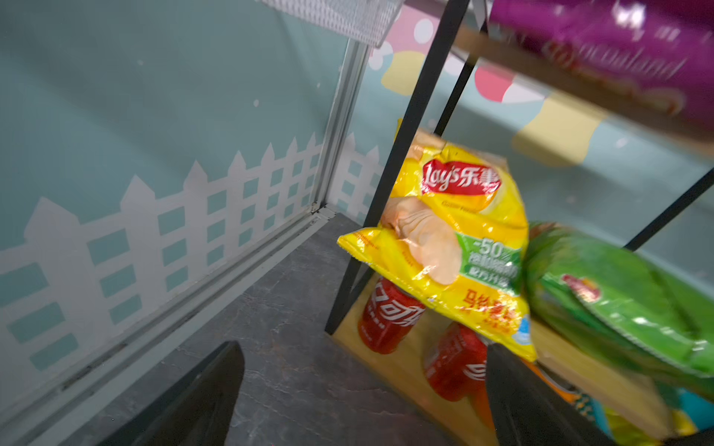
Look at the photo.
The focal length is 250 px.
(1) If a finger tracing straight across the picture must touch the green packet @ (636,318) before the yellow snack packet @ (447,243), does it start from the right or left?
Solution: right
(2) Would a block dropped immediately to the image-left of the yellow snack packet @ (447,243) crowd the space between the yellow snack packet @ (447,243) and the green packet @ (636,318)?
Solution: no
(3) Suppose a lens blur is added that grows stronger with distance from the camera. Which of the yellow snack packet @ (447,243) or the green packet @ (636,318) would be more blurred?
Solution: the yellow snack packet
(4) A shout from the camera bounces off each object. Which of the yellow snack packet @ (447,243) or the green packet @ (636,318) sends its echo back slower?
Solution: the yellow snack packet
